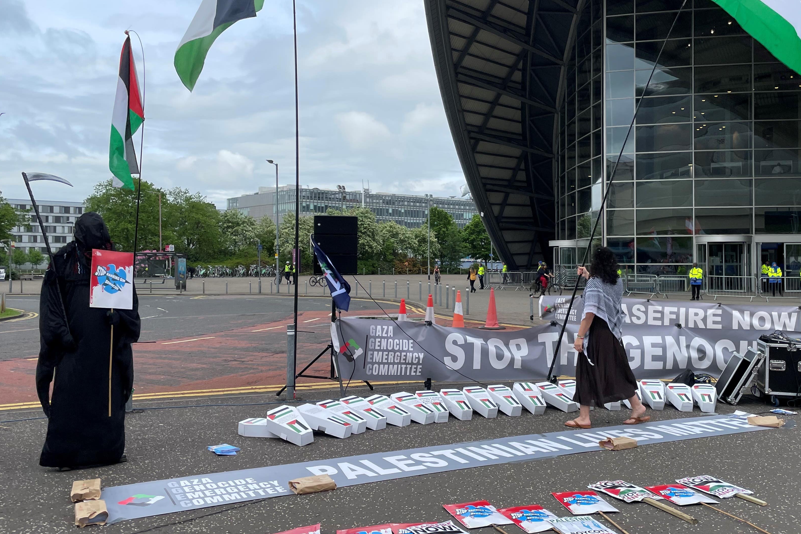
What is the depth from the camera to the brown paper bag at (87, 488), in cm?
441.0
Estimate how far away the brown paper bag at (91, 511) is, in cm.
412.1
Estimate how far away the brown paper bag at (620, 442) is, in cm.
586.7
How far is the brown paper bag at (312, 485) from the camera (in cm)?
472.3
